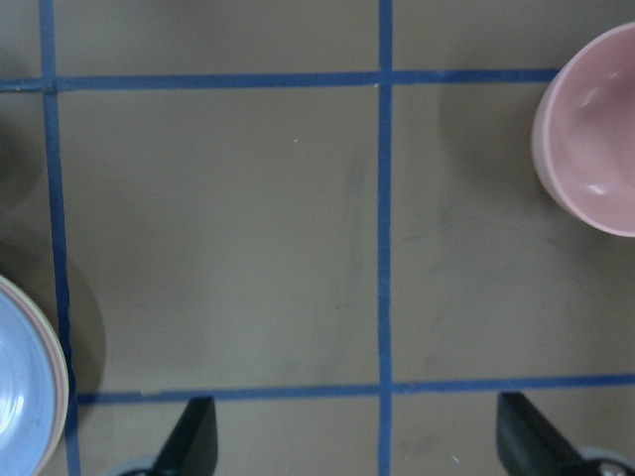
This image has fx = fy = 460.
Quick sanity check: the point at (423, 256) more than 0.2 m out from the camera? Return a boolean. True
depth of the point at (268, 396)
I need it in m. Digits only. 0.364
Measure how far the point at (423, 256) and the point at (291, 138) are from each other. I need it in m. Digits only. 0.135
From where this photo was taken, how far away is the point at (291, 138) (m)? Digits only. 0.343
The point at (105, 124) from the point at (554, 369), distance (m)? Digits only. 0.395
